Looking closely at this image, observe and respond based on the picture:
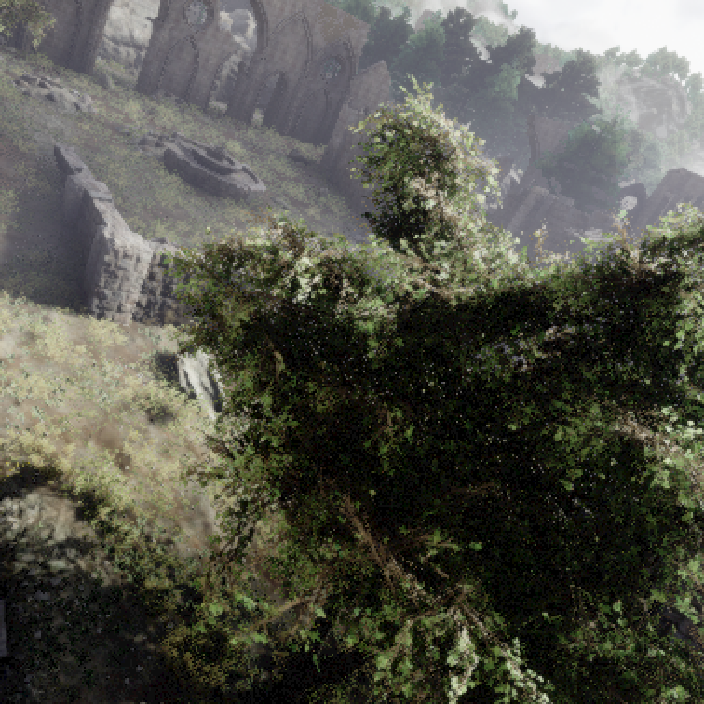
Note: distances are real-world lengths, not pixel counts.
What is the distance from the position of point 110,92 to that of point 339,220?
1572 centimetres

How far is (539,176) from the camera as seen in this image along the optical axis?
57937 millimetres

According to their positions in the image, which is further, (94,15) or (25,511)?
(94,15)

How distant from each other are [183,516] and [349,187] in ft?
101

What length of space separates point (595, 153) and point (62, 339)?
131 ft

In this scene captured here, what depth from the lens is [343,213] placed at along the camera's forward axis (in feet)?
119

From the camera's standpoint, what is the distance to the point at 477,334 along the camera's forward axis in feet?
22.3

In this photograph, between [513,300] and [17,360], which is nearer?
[513,300]

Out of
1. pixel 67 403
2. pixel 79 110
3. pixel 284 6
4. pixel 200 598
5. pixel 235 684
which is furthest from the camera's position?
pixel 284 6

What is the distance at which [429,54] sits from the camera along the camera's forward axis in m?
69.9

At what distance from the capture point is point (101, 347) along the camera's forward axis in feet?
50.9

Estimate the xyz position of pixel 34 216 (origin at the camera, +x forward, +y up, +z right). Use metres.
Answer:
(18.35, 4.56, -10.66)

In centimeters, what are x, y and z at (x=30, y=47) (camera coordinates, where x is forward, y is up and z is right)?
(3100, 1770, -1856)

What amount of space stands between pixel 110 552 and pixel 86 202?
40.3 ft

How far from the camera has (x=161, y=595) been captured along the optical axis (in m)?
10.7

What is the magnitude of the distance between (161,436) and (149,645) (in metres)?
5.25

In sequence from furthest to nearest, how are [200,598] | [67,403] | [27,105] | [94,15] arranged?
[94,15]
[27,105]
[67,403]
[200,598]

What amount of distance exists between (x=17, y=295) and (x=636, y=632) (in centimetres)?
1525

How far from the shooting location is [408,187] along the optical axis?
7628mm

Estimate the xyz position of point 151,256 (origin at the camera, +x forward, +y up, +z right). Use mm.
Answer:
(16175, 2767, -5740)

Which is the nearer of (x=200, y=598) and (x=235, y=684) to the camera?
(x=235, y=684)

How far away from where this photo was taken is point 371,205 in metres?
37.9

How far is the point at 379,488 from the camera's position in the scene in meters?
5.76
